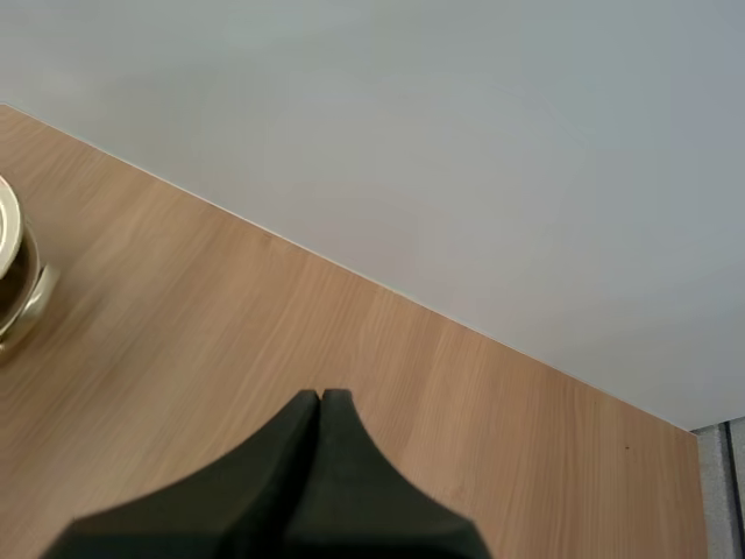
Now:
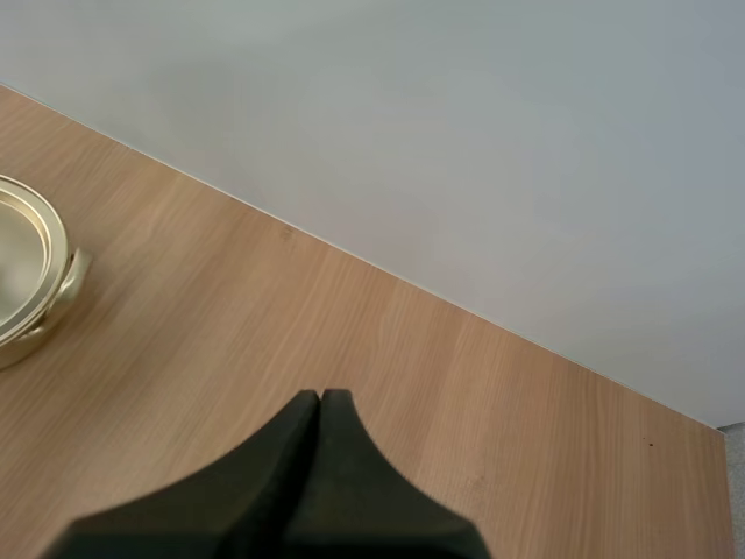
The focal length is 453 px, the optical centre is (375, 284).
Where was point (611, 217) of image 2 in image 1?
[585, 226]
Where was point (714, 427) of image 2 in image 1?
[687, 430]
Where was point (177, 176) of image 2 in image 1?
[155, 182]
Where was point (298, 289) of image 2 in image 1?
[278, 296]
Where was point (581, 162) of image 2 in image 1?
[555, 172]
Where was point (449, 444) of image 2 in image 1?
[429, 451]
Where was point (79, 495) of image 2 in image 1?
[50, 510]
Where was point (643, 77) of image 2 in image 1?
[612, 91]
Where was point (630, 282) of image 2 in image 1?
[605, 289]
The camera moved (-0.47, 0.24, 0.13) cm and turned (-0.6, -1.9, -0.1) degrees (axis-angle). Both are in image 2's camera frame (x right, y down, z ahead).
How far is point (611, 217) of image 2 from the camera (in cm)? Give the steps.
Match in image 1: (585, 226)
Lens distortion: small
Without the rotation = (585, 226) rotated by (0.6, 1.9, 0.1) degrees = (604, 221)
Shift in x = 604 - 611 = -7 px, too small to triangulate
Depth by eye ≈ 33.4 cm
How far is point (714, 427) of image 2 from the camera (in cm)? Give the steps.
Match in image 1: (687, 430)
Lens distortion: small
Without the rotation = (687, 430) rotated by (0.6, 1.9, 0.1) degrees = (708, 429)
Shift in x = 708 - 714 = -6 px, too small to triangulate
Depth by eye ≈ 50.3 cm
